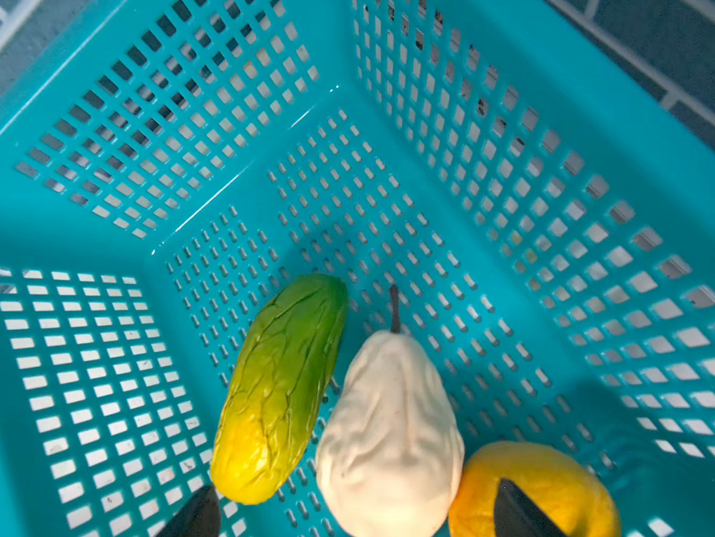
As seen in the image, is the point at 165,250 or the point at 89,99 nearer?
the point at 89,99

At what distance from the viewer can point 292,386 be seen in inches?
6.45

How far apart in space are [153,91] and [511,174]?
191 millimetres

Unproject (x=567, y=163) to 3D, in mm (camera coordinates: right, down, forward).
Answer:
(76, -35, 133)

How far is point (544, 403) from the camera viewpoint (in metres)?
0.18

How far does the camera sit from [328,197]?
0.24m

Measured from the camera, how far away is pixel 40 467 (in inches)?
5.59

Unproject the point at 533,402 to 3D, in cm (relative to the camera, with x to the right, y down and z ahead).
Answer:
(9.4, 6.7, 18.4)

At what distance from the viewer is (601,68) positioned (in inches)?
4.34

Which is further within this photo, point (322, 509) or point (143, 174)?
point (143, 174)

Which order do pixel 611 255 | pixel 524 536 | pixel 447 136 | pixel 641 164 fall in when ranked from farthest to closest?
pixel 447 136
pixel 611 255
pixel 641 164
pixel 524 536

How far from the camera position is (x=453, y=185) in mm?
200

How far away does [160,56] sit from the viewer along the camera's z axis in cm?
19.3

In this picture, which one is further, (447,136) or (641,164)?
(447,136)

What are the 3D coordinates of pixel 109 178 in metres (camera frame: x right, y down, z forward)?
(-0.159, -0.053, 0.228)

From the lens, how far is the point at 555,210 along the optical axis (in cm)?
14.3

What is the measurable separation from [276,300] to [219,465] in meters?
0.08

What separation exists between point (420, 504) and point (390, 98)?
7.61 inches

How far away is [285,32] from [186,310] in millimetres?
180

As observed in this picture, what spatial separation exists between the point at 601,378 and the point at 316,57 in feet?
0.77

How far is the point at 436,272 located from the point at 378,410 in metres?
0.10

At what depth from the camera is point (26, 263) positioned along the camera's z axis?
0.19m

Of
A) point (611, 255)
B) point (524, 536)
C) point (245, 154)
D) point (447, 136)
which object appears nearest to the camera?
point (524, 536)
